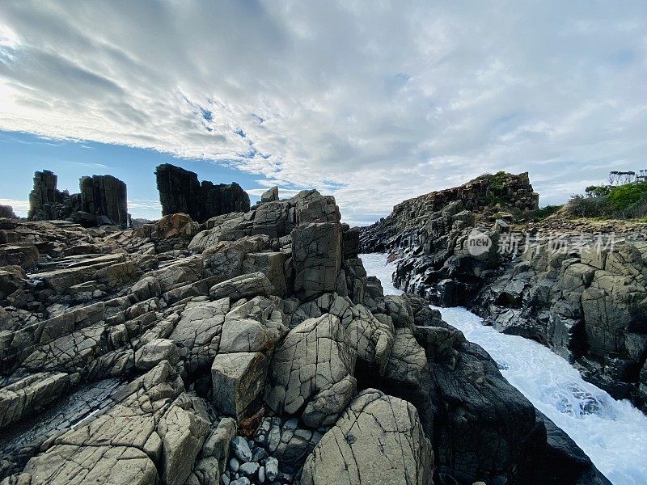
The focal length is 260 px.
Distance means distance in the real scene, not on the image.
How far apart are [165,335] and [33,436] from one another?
4217mm

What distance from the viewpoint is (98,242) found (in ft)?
72.2

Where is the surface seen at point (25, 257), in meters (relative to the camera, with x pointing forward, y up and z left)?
(15.15, -0.86, 17.21)

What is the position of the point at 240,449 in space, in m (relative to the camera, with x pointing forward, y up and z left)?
(8.01, -6.33, 2.53)

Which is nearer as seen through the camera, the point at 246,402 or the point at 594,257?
the point at 246,402

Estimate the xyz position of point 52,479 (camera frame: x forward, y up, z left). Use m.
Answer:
(6.04, -5.46, 6.24)

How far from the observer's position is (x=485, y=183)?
7306cm

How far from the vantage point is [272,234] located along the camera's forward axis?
75.5 ft

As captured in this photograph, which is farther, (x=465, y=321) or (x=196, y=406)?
(x=465, y=321)

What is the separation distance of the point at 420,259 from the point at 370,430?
130 ft

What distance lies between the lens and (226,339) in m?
10.3

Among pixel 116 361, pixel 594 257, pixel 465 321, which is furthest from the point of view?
pixel 465 321

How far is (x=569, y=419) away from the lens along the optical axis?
57.2ft

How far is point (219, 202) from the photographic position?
39156 mm

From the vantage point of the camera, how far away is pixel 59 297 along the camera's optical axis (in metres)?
12.5

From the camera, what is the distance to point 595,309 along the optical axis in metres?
20.3

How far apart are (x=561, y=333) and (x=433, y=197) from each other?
58.0 meters

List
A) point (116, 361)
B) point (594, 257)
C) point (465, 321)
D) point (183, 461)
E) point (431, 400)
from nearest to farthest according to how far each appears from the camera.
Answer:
point (183, 461)
point (116, 361)
point (431, 400)
point (594, 257)
point (465, 321)

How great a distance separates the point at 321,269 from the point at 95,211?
35.7m

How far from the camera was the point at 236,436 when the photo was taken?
8.38m

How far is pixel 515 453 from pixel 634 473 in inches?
299

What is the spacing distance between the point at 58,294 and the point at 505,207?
82.7 metres

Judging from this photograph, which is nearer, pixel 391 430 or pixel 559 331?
pixel 391 430
